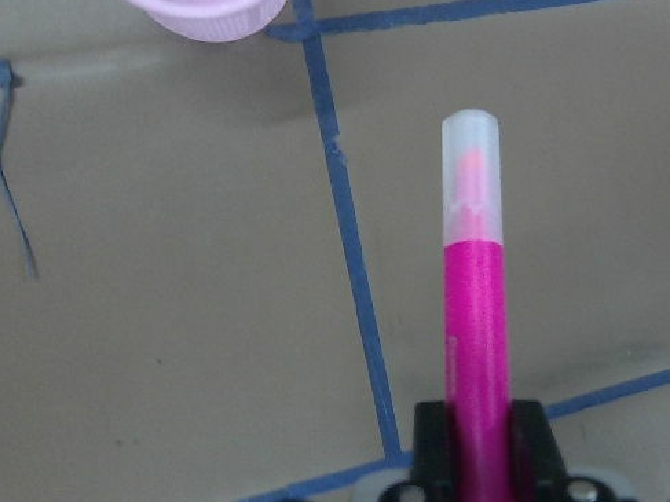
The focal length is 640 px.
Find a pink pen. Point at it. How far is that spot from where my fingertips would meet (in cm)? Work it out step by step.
Where the fingertips would meet: pixel (477, 442), depth ≈ 16.0 cm
Pink pen: pixel (478, 373), depth ≈ 15.1 cm
Forward = object depth - fingertip depth = 15.1 - 16.0 = -0.9 cm
Right of the fingertips ≈ -0.1 cm
Down from the fingertips ≈ -1.9 cm
Straight-line distance = √(forward² + right² + down²) = √((-0.9)² + (-0.1)² + (-1.9)²) = 2.1 cm
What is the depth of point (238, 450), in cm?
35.0
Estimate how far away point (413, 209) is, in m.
0.357
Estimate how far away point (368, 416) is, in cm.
36.6
